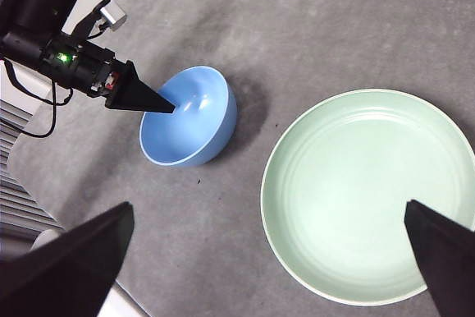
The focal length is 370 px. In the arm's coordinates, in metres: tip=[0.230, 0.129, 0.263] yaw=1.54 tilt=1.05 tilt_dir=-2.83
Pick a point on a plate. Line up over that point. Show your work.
Plate: at (369, 190)
Going straight down, the gripper lands at: (421, 307)
Error right in the picture ≈ -0.023 m
Error up in the picture ≈ 0.099 m
Picture right, in the arm's axes = (cos(yaw), sin(yaw)) = (cos(1.54), sin(1.54)) = (0.031, 1.000)
Picture up, in the arm's axes = (-sin(yaw), cos(yaw)) = (-1.000, 0.031)
Move = error right · picture right + error up · picture up = -0.023 · (0.031, 1.000) + 0.099 · (-1.000, 0.031) = (-0.100, -0.020) m
Target = tip + move = (0.230, 0.129) + (-0.100, -0.020) = (0.130, 0.109) m
Length of the move = √((-0.100)² + (-0.020)²) = 0.102 m
Lined up already (within 0.02 m)? 0.102 ≥ 0.02, so no
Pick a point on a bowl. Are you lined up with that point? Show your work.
Bowl: at (190, 129)
Going straight down, the gripper lands at: (421, 307)
Error right in the picture ≈ -0.246 m
Error up in the picture ≈ 0.228 m
Picture right, in the arm's axes = (cos(yaw), sin(yaw)) = (cos(1.54), sin(1.54)) = (0.031, 1.000)
Picture up, in the arm's axes = (-sin(yaw), cos(yaw)) = (-1.000, 0.031)
Move = error right · picture right + error up · picture up = -0.246 · (0.031, 1.000) + 0.228 · (-1.000, 0.031) = (-0.236, -0.239) m
Target = tip + move = (0.230, 0.129) + (-0.236, -0.239) = (-0.006, -0.110) m
Length of the move = √((-0.236)² + (-0.239)²) = 0.336 m
Lined up (within 0.02 m)? 0.336 ≥ 0.02, so no
